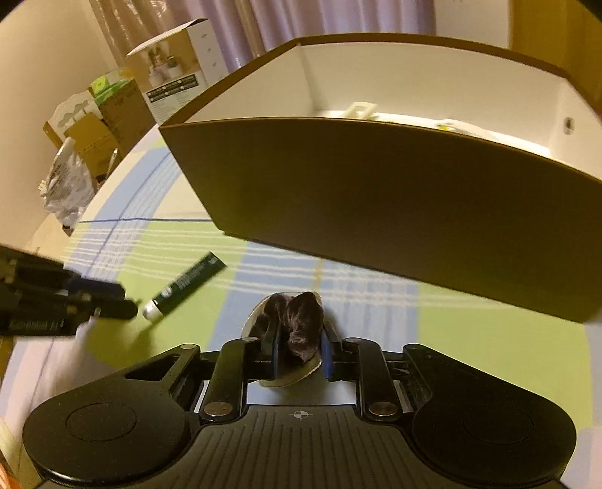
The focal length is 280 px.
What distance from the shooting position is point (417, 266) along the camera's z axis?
17.3 centimetres

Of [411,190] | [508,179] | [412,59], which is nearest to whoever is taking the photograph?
[508,179]

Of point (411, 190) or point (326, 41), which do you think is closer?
point (411, 190)

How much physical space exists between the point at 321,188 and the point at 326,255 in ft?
0.227

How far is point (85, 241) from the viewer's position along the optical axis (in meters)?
0.319

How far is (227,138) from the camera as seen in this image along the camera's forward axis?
14.8cm

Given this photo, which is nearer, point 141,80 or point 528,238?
point 528,238

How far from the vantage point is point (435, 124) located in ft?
0.955

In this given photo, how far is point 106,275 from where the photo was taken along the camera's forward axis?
0.265m

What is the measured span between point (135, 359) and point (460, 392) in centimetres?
23.1

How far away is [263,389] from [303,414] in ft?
0.392

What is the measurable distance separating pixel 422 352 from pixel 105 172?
1.297 m

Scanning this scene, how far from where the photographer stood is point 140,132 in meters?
1.016

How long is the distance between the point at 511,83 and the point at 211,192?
1.121 feet

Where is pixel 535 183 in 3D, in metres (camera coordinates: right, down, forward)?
(0.100, -0.033, 0.085)

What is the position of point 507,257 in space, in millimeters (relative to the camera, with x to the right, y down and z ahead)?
(116, -2, 127)

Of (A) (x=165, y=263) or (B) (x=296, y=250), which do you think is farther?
(A) (x=165, y=263)

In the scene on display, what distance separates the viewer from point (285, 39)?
1.091 m

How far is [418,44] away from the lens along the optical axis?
0.735 ft

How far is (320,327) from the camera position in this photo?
0.123 meters

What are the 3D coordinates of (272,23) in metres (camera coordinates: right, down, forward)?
(-0.136, -1.162, 1.008)

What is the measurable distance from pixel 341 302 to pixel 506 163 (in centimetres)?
13.7

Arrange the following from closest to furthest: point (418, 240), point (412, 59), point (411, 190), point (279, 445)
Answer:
point (279, 445) < point (411, 190) < point (418, 240) < point (412, 59)
